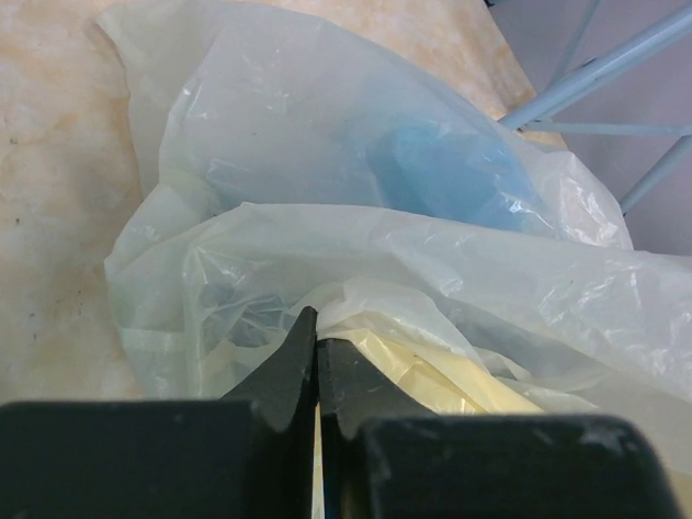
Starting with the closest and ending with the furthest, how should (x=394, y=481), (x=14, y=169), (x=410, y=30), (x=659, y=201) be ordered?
(x=394, y=481) → (x=14, y=169) → (x=410, y=30) → (x=659, y=201)

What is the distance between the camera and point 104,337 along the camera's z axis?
0.895ft

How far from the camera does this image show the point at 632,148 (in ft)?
1.66

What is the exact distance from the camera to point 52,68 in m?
0.28

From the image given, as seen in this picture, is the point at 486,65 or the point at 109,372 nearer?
the point at 109,372

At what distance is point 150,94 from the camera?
0.29m

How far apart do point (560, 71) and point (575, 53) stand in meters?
0.02

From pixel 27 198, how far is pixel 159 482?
0.29m

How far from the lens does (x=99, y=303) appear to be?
0.898ft

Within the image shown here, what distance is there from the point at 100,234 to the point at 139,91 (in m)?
0.09

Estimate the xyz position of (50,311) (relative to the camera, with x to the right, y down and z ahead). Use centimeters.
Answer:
(-16.9, 3.0, 26.0)

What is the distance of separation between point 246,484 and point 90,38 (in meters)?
0.34

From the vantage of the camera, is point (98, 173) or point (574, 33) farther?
point (574, 33)

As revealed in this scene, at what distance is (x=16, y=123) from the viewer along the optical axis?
0.866 feet

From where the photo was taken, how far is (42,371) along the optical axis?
0.25 meters

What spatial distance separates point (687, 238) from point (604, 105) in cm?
18.8

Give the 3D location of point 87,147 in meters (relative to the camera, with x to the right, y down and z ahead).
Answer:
(-0.160, -0.069, 0.282)

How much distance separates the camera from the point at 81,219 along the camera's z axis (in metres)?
0.28

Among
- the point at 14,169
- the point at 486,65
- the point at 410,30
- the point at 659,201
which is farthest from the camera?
the point at 659,201

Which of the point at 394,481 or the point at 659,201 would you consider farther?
the point at 659,201

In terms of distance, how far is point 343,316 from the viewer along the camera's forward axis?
0.12 m

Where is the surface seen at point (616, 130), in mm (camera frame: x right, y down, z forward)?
(253, -122, 456)

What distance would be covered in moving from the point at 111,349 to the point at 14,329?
2.03 inches
